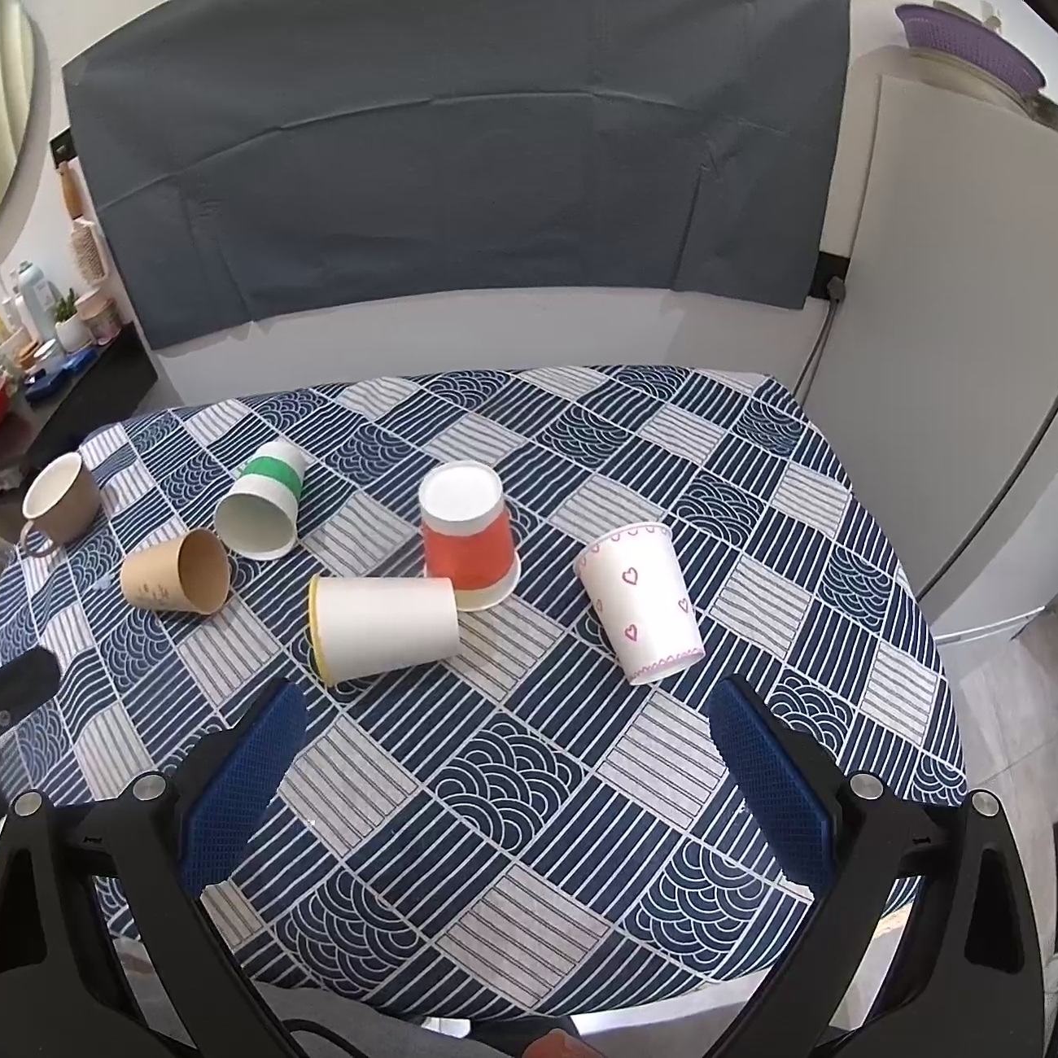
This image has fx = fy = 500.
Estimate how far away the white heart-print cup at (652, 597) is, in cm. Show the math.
Actual size: about 5.8 cm
Opposite edges: (602, 622), (685, 582)
Size in the image = sqrt((685 - 602)^2 + (622 - 582)^2) = 92 px
Distance = focal length * actual size / size in the image = 500 * 5.8 / 92 = 31.5 cm
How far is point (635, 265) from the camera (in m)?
0.640
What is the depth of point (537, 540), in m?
0.397
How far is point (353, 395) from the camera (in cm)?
53.0
